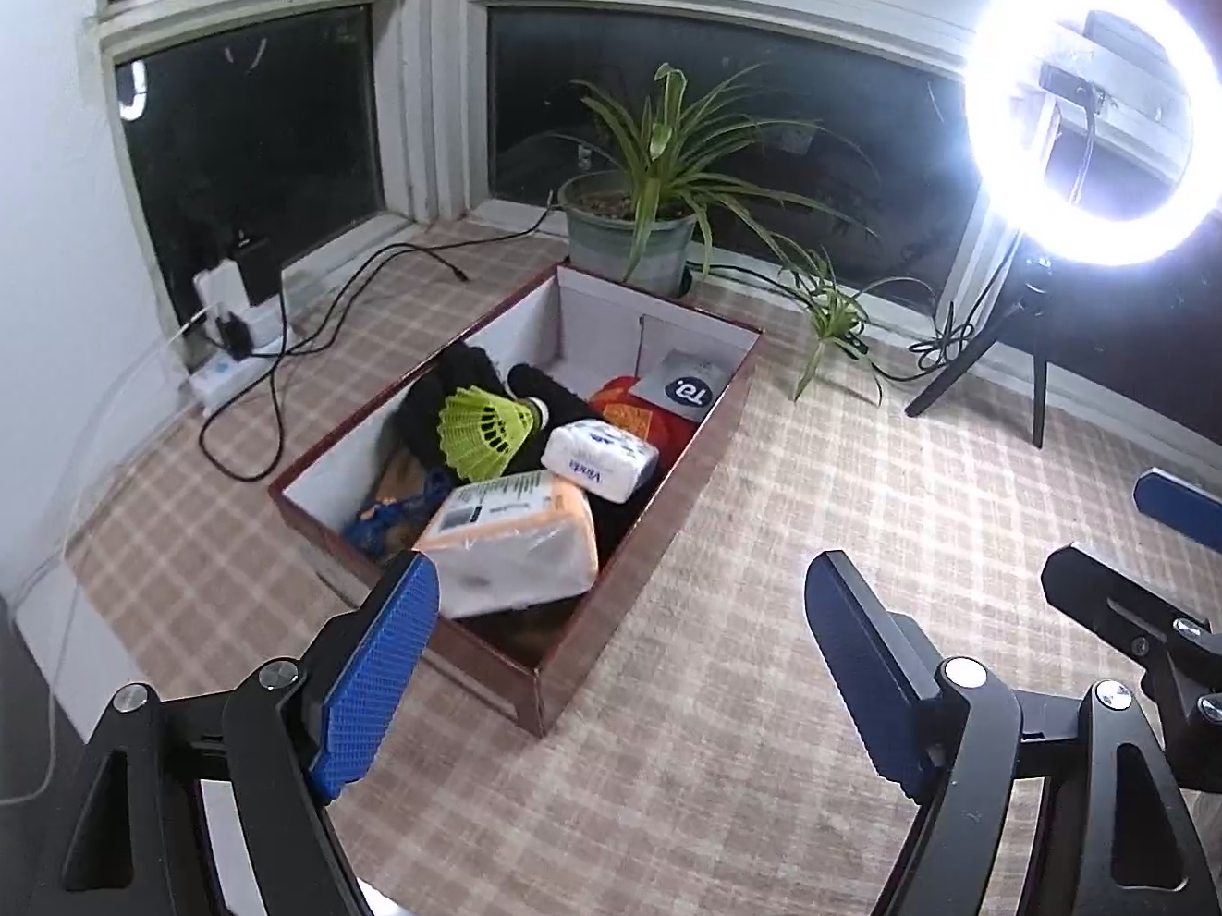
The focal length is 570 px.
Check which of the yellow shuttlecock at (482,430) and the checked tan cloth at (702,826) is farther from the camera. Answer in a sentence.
Out of the yellow shuttlecock at (482,430) and the checked tan cloth at (702,826), the one further from the camera is the yellow shuttlecock.

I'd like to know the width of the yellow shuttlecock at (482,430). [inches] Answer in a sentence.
The physical width of the yellow shuttlecock at (482,430) comes out to 2 in.

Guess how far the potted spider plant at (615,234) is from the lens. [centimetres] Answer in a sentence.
The depth of the potted spider plant at (615,234) is 52 cm.

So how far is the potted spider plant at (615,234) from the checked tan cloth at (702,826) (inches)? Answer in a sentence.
The segment joining the potted spider plant at (615,234) and the checked tan cloth at (702,826) has a length of 19 in.

